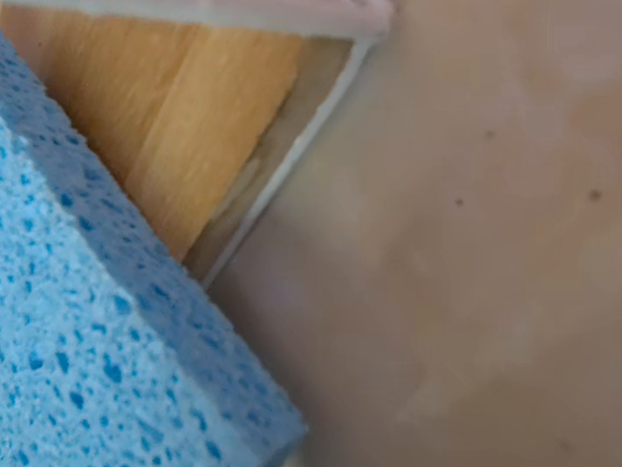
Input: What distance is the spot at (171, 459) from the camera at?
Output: About 3.7 in.
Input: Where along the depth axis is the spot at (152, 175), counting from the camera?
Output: About 4.2 in.
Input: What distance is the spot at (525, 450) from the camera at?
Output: About 3.1 in.
